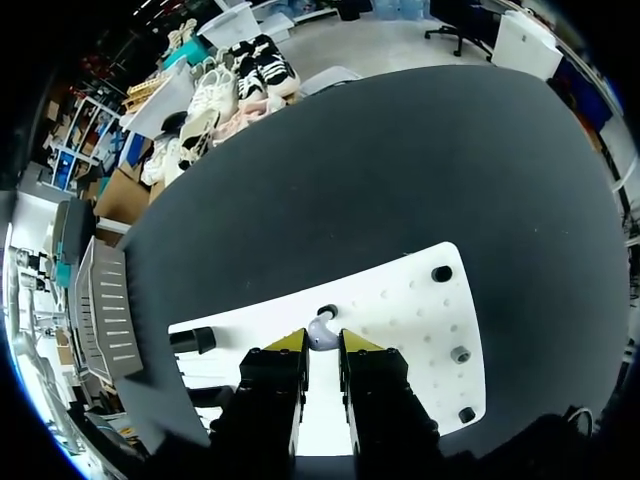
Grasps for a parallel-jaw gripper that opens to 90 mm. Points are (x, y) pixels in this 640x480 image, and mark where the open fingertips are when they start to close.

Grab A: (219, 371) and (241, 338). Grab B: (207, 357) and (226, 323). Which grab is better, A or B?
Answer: B

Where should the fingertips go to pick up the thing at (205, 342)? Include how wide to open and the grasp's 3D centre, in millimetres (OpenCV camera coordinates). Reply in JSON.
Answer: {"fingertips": [[208, 302], [219, 369]], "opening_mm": 63, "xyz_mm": [-98, 76, 156]}

